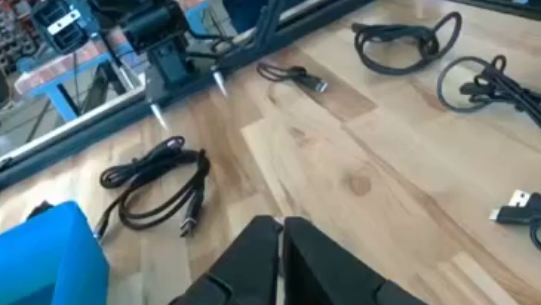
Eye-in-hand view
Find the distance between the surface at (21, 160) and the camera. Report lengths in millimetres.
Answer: 777 mm
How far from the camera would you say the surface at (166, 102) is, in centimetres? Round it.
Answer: 74 cm
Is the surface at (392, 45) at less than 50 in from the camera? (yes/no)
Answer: yes
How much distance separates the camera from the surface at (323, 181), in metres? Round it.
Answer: 0.42 m
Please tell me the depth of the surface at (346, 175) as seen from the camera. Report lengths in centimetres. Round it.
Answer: 41 cm
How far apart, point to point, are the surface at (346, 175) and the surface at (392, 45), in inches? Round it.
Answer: 10 in
